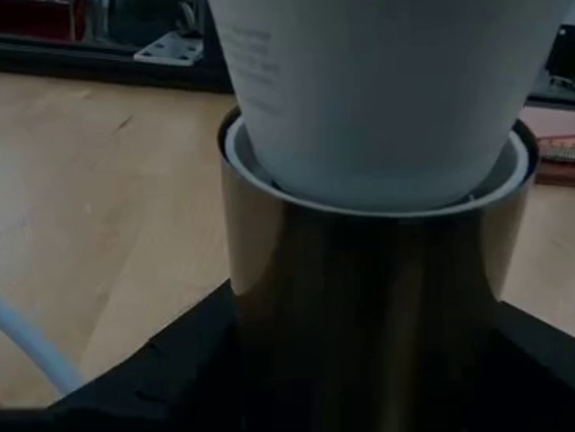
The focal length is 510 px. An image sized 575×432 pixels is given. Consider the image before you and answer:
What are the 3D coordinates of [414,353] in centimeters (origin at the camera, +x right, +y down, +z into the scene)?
(1.7, 1.8, 6.8)

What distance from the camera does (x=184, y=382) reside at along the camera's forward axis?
2.53 inches

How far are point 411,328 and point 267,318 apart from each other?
20mm

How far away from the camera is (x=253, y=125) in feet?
0.208

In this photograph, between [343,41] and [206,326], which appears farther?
[206,326]

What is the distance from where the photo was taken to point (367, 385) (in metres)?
0.071

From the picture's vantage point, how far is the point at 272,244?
6.4cm

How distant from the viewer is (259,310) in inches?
2.83

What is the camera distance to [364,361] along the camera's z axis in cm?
6.8

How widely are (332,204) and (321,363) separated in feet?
0.075

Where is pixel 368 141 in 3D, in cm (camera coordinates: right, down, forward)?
(0.9, -0.8, 5.6)

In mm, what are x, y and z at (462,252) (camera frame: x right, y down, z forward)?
(21, 4, 61)

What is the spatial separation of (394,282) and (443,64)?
0.026 m

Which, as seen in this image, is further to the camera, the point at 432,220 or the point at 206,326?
the point at 206,326

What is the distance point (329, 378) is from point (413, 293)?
18 millimetres

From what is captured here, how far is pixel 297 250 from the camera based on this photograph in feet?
0.204

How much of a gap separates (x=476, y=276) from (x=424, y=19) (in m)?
0.034

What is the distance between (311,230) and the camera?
60 millimetres

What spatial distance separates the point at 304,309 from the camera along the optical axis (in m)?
0.067

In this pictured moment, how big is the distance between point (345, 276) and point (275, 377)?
0.076 ft
